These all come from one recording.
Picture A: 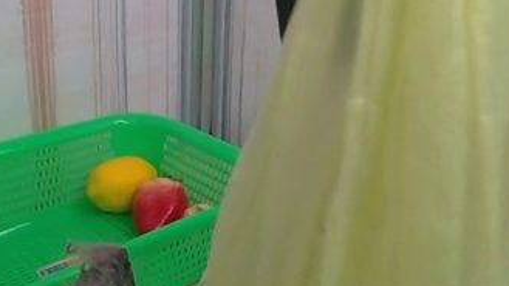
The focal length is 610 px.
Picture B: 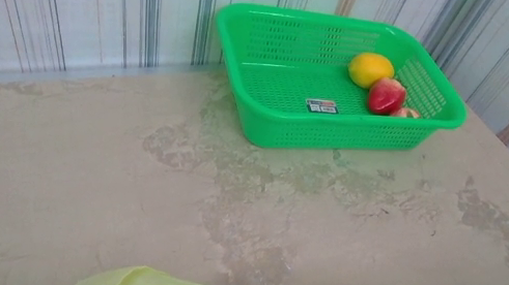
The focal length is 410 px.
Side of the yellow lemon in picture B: right.
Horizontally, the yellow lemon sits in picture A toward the left.
